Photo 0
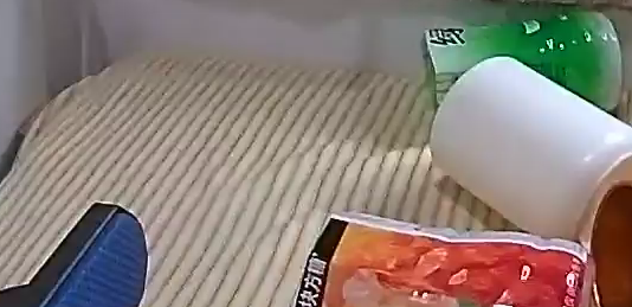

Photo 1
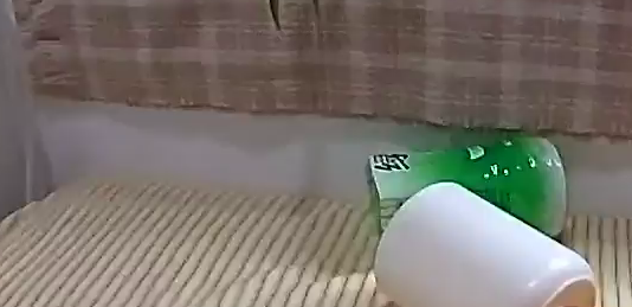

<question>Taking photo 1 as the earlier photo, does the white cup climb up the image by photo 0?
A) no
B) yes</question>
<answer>B</answer>
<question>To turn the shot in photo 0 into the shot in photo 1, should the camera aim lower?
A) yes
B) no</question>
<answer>B</answer>
